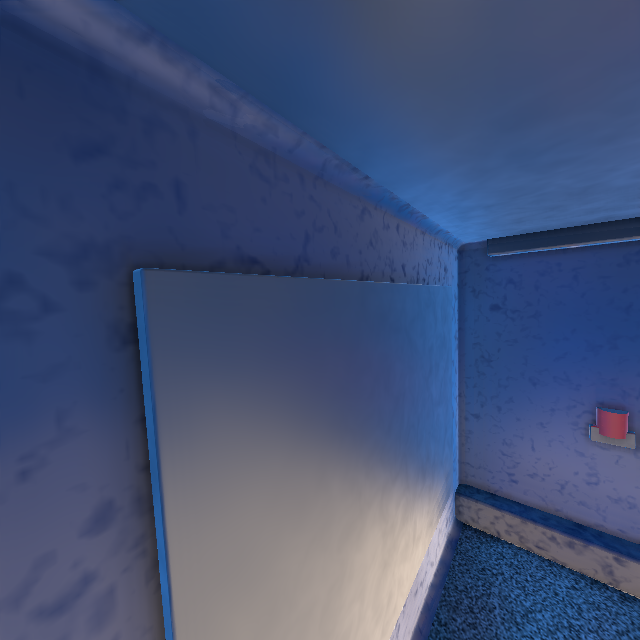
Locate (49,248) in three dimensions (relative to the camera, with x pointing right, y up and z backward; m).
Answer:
(-0.174, 0.046, -0.175)

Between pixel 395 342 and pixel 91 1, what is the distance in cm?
52.9

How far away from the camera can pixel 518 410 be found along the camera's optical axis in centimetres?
101.4

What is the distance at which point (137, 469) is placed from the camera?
8.48 inches

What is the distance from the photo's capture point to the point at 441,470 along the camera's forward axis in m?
0.82

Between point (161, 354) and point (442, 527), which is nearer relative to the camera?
point (161, 354)

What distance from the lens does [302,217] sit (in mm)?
363

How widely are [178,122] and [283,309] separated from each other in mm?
191

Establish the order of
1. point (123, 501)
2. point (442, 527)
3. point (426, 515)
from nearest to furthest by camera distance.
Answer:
1. point (123, 501)
2. point (426, 515)
3. point (442, 527)

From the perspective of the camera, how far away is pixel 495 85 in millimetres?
260

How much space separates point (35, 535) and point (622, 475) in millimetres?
1375

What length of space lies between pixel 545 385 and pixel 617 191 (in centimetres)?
66.3

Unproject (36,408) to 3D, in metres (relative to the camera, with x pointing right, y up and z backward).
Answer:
(-0.179, -0.056, -0.171)

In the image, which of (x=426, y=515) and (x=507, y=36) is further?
(x=426, y=515)

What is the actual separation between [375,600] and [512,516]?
31.98 inches

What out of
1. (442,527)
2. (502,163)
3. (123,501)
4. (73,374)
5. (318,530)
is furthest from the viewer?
(442,527)

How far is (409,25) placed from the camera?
0.20 meters

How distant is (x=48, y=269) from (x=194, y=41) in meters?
0.20

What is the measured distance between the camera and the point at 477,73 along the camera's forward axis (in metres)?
0.24

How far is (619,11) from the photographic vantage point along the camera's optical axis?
0.640ft

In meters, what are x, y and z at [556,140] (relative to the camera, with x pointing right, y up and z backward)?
(0.313, 0.238, -0.360)

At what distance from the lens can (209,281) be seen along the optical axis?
0.751ft

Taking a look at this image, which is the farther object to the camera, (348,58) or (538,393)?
(538,393)
